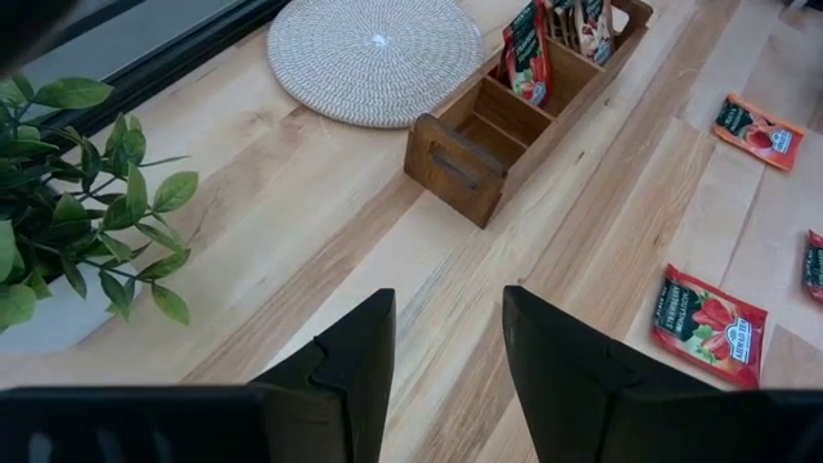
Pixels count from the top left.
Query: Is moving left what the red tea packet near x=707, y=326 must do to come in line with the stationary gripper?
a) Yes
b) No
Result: a
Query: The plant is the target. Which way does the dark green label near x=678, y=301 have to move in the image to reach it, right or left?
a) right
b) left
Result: b
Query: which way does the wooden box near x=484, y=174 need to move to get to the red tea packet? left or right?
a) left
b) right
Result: b
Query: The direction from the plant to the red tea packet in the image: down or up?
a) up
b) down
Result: b
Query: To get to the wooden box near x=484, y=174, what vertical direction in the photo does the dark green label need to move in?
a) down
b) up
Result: b
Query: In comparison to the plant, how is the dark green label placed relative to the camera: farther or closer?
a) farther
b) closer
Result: a
